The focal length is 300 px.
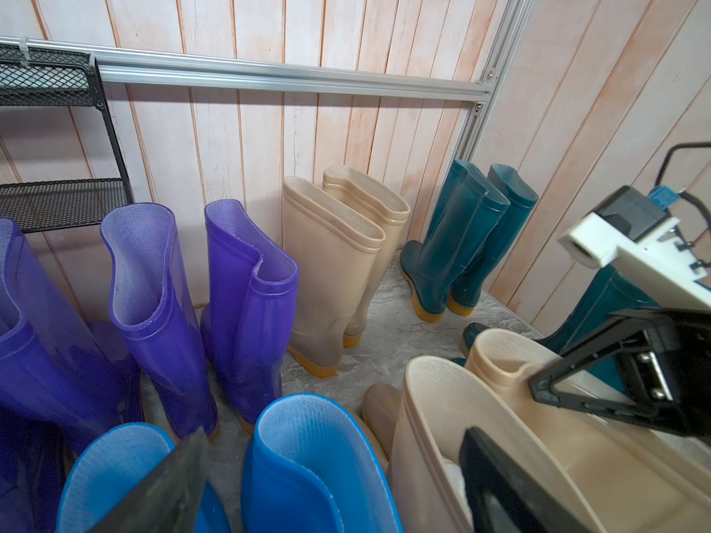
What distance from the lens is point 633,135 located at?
553 mm

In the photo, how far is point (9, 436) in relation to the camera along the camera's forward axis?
0.213m

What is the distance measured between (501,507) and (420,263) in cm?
56.8

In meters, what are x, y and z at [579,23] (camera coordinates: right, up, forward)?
(0.395, 0.404, 0.572)

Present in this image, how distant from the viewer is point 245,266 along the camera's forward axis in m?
0.285

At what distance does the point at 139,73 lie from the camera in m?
0.339

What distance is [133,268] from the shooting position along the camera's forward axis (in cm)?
25.6

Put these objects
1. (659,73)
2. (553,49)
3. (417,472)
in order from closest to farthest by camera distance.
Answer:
(417,472), (659,73), (553,49)

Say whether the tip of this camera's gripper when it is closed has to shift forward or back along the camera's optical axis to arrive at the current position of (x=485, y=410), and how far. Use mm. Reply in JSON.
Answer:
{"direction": "forward", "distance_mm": 109}

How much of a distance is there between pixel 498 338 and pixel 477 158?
63.4cm

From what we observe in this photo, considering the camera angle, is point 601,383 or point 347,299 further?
point 347,299

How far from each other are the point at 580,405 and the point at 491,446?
16.8cm

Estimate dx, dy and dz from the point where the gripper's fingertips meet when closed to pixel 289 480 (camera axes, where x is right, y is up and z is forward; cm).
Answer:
(-2.6, -4.6, 4.9)

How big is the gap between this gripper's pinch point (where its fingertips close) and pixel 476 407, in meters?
0.149

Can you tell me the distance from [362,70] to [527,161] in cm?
40.5

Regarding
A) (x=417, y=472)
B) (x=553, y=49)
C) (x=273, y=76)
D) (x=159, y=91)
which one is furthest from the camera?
(x=553, y=49)

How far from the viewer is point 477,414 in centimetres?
20.9

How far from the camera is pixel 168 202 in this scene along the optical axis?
1.474 ft

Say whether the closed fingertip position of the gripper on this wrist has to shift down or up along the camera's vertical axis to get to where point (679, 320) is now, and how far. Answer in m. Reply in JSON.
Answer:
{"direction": "up", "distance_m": 0.021}

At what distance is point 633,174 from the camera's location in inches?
22.19

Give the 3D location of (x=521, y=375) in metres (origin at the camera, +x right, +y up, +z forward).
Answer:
(0.118, -0.074, 0.223)

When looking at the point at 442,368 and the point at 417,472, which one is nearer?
the point at 417,472

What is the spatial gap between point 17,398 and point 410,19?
2.234 ft

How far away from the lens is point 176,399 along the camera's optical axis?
0.301 metres

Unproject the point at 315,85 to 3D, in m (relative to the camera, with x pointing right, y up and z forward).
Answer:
(-0.064, 0.261, 0.463)

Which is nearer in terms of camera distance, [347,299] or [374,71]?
[347,299]

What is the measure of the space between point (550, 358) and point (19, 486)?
1.397ft
